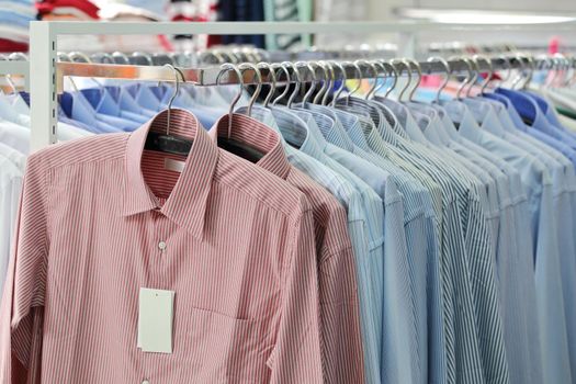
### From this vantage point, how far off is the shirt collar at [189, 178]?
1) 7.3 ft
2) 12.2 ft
1

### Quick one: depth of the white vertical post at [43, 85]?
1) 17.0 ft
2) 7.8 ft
2

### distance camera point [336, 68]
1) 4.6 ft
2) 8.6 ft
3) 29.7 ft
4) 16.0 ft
2

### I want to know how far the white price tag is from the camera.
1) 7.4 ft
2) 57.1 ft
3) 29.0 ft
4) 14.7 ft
1

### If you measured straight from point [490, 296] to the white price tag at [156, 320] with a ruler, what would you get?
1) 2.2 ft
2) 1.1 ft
1

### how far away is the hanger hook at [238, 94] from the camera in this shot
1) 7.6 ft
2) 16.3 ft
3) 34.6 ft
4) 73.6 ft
1

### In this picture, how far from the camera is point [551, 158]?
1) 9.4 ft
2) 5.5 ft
1

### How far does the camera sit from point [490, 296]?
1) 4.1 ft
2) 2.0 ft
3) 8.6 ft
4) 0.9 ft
3

